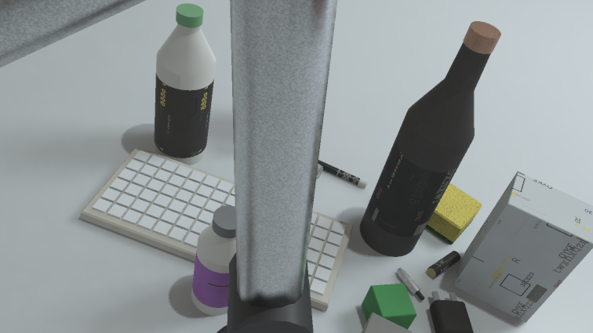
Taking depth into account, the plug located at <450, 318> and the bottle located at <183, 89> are 0.402 m apart.
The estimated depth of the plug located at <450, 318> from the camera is 0.624 m.
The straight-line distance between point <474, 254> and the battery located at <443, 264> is 0.055 m.
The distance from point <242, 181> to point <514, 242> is 0.387 m.
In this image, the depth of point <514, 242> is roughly 0.609 m.
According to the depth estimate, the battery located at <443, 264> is 0.691 m from the camera.
